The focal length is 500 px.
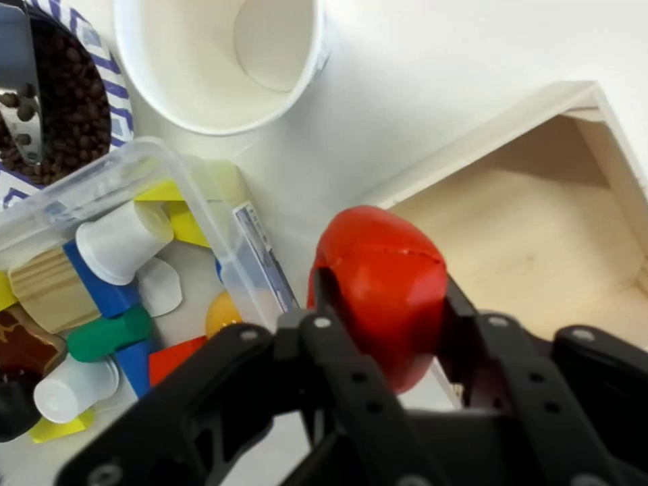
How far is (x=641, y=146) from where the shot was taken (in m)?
0.28

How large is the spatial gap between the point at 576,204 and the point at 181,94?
227 millimetres

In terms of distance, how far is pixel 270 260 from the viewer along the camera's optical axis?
31.5 centimetres

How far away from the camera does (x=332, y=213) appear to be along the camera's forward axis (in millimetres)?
325

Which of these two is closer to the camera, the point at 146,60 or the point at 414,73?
the point at 146,60

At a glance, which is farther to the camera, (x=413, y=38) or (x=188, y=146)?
(x=188, y=146)

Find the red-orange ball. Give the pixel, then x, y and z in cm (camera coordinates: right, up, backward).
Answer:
[382,271], at (1.7, -0.8, -14.4)

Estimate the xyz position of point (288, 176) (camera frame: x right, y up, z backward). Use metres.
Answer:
(-0.023, 0.043, -0.322)

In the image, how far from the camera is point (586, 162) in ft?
0.95

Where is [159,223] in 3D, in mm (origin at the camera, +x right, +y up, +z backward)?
(-109, 13, -321)

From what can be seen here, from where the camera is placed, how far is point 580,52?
27.4cm

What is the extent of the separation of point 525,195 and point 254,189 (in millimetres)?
167

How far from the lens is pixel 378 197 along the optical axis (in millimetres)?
281

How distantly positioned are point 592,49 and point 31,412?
458mm

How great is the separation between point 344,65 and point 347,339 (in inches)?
8.59

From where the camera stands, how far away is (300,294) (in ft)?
1.13

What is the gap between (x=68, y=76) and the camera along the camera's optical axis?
12.30 inches

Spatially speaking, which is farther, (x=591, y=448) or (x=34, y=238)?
(x=34, y=238)
